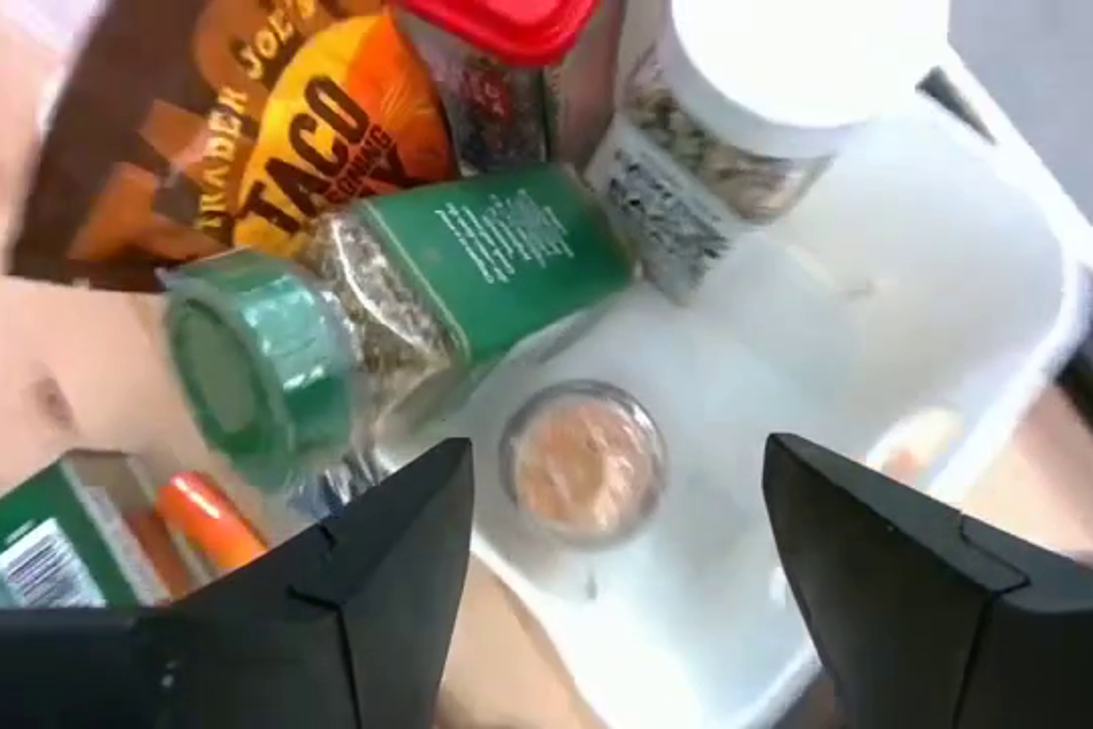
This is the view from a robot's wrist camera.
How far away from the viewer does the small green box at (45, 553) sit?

17.0 centimeters

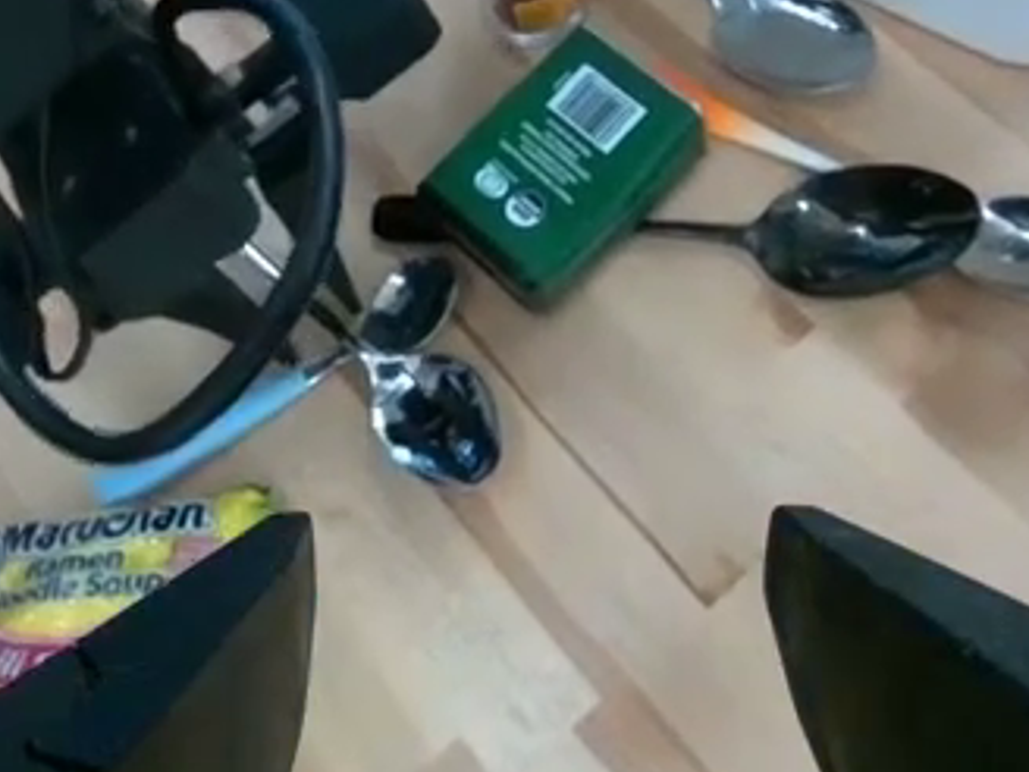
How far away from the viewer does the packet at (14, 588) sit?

34.5 centimeters

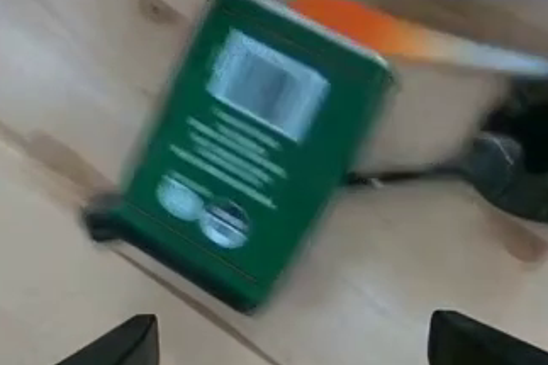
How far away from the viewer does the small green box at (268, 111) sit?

15.7 centimeters

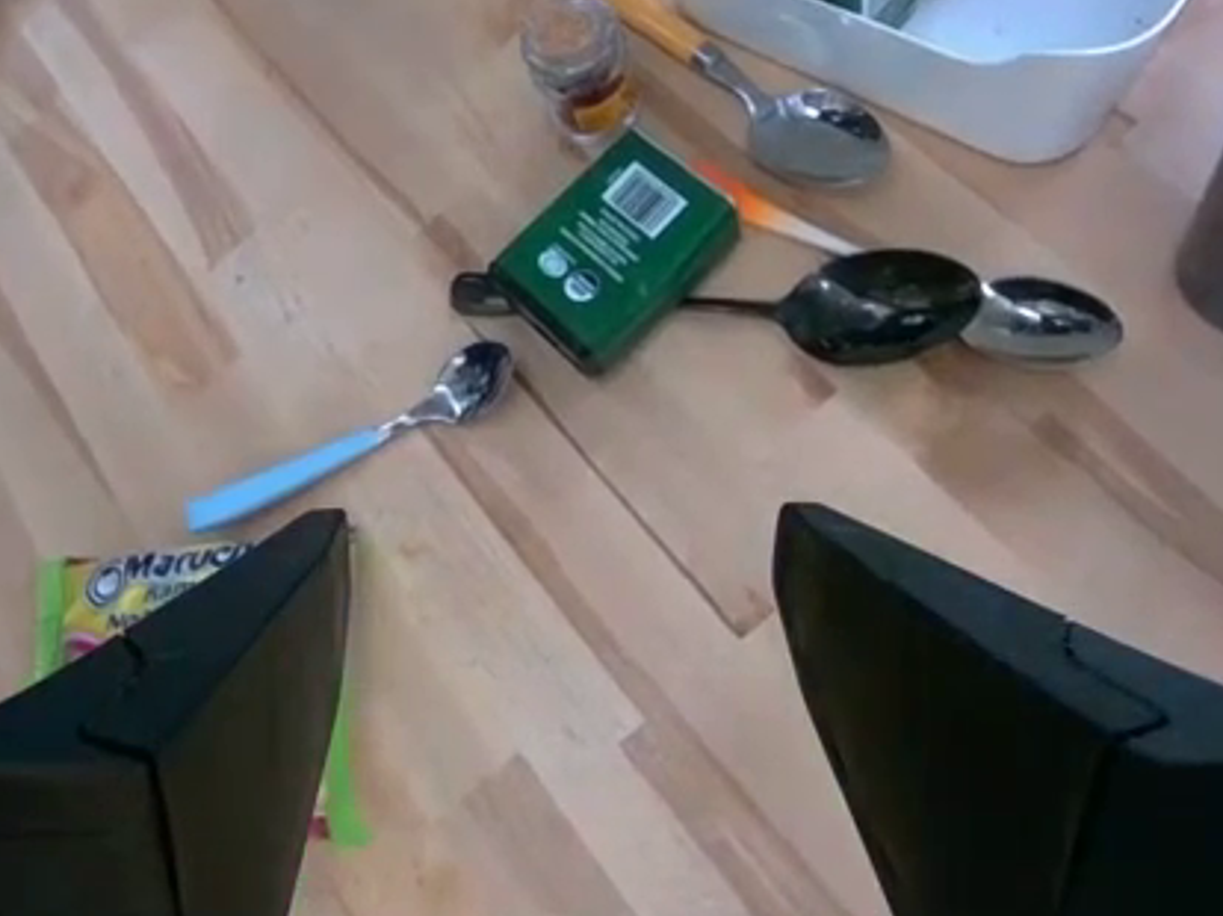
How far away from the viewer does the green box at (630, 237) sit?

36.2 centimeters

